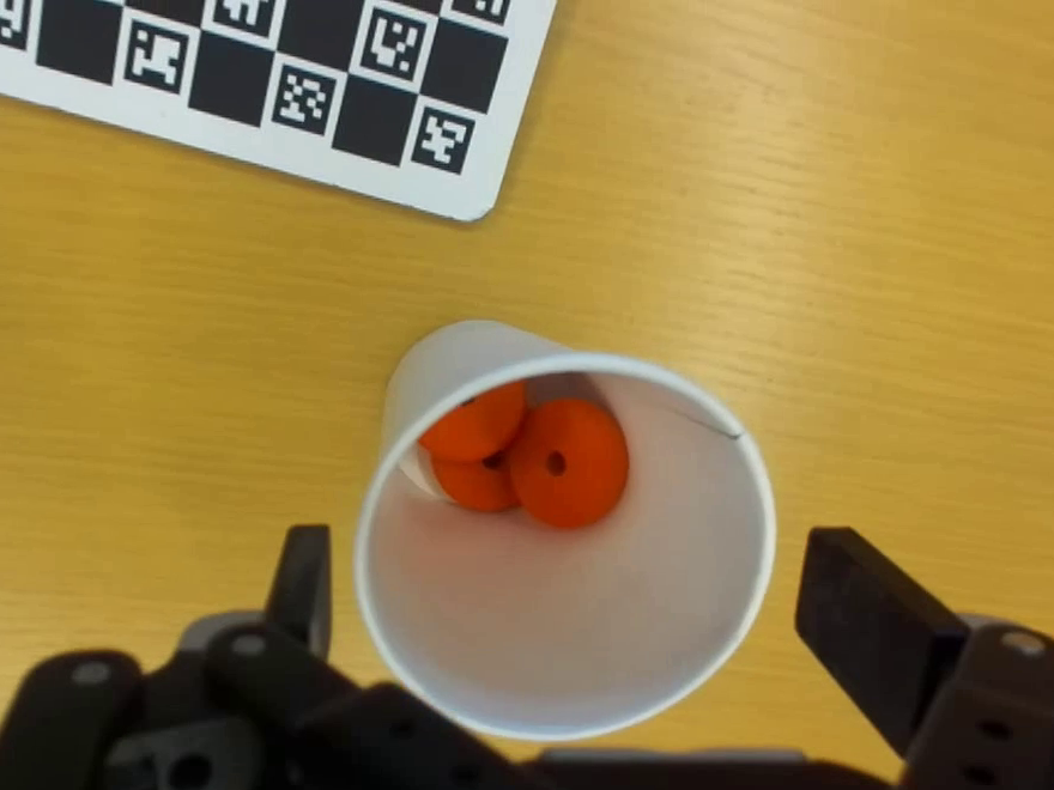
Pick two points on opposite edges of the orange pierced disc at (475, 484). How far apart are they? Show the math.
True size ≈ 2.1 cm
Edge pixels: (441, 487), (511, 482)
Apparent size = sqrt((511 - 441)^2 + (487 - 482)^2) = 70 px
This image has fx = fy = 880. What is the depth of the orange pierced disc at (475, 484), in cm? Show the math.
Depth = focal length * true size / apparent size = 880 * 2.1 / 70 = 26.4 cm
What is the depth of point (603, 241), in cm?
27.0
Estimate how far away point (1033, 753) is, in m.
0.087
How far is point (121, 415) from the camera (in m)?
0.273
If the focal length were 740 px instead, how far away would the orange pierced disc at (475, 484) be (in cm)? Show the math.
Depth = focal length * true size / apparent size = 740 * 2.1 / 70 = 22.2 cm
